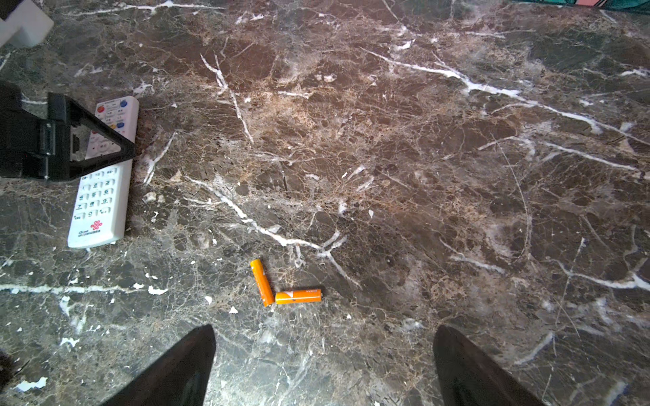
Does the spot at column 102, row 283 fall at a range of less than 10 centimetres from the camera? True or false?
false
I want to know how far the remote control located at column 100, row 204 is from the spot at column 439, row 28. Roughly is fine.
~46 centimetres
what is distance between the spot at column 279, row 19 and the spot at column 519, row 130
Roughly is fine.
~35 centimetres
Could you check if the remote control located at column 100, row 204 is closer to the camera than 10 centimetres? True or false?
false
How much is the distance from the spot at column 102, row 283 to the spot at column 557, row 143? Roughly is fine.
~51 centimetres
Which has the lower depth value, the spot at column 439, row 28 or the spot at column 519, row 130?
the spot at column 519, row 130
